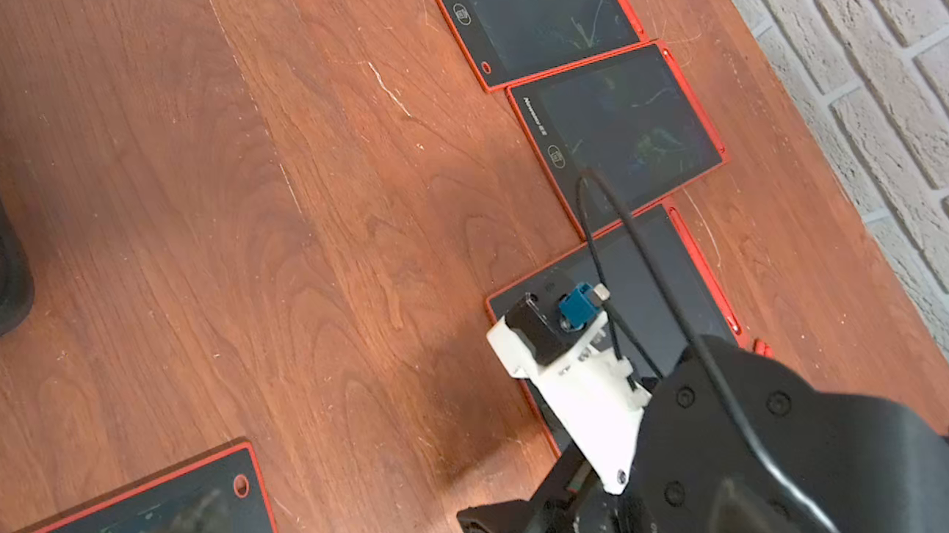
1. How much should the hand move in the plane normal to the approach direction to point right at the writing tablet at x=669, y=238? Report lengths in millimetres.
Shift 174 millimetres to the right and 128 millimetres down.
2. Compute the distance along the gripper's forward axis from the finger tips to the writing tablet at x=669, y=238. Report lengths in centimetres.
Approx. 32.7 centimetres.
